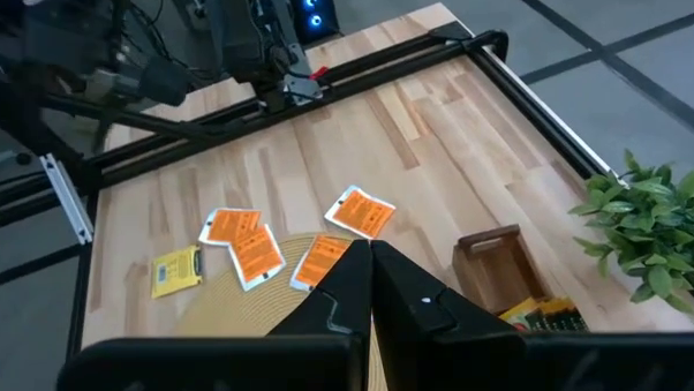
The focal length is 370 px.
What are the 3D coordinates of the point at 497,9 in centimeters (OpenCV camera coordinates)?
(87.2, -107.7, 216.7)

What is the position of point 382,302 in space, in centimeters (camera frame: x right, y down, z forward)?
(0.8, 2.6, 9.0)

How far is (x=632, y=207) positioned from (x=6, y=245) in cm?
243.4

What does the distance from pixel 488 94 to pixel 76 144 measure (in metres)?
0.707

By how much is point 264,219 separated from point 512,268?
1.142ft

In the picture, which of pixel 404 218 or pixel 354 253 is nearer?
pixel 354 253

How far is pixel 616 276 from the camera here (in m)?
0.433

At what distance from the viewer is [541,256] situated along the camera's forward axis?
0.462 metres

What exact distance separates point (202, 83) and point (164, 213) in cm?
141.5

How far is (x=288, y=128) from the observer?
0.673 meters

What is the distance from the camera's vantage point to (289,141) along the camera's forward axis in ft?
2.143

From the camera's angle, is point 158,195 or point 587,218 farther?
point 158,195

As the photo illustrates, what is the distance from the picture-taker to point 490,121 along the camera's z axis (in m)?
0.598

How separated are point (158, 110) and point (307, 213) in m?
0.450

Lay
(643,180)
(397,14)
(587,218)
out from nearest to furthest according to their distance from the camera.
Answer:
(643,180)
(587,218)
(397,14)

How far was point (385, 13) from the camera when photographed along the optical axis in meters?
2.351

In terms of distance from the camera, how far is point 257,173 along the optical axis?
2.047 feet

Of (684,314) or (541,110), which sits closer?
(684,314)

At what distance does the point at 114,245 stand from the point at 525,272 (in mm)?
602

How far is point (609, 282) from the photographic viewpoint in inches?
16.99

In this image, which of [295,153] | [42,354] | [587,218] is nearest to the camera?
[587,218]

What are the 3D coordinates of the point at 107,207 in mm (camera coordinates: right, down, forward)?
(-421, 20, 644)

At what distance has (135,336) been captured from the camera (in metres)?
0.497
